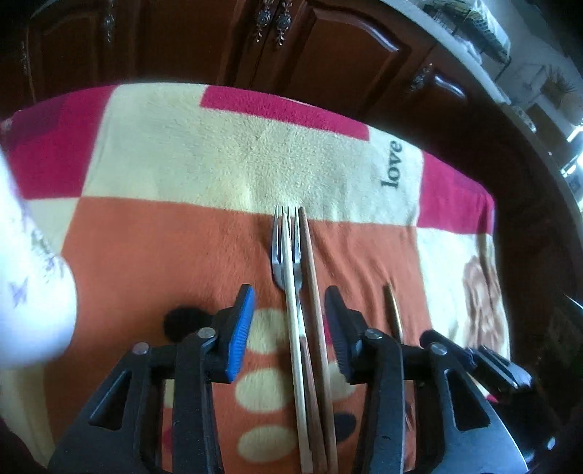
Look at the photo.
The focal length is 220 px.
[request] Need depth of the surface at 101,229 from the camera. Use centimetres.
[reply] Approx. 12.7 cm.
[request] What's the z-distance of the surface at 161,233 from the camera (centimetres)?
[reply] Approx. 14.3 cm.
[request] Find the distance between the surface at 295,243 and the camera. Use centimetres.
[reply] Approx. 17.1 cm.
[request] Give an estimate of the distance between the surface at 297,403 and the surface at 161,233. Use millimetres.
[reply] Approx. 149 mm.
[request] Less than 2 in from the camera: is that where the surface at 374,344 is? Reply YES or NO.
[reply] NO.
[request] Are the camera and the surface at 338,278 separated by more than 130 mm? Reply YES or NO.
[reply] YES.
